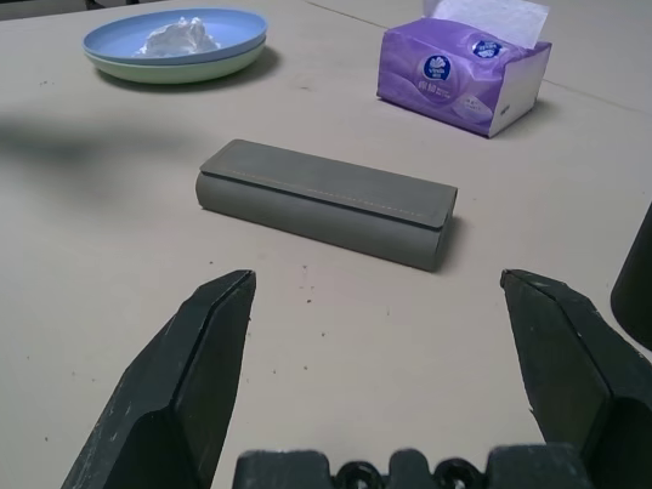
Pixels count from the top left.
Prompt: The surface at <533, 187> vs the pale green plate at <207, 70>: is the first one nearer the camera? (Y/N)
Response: Y

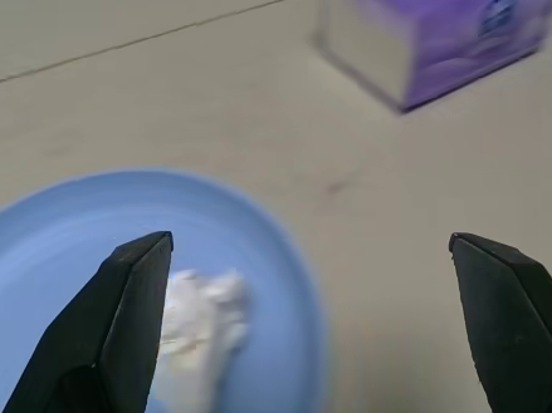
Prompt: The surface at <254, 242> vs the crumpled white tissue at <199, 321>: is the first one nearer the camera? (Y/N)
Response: N

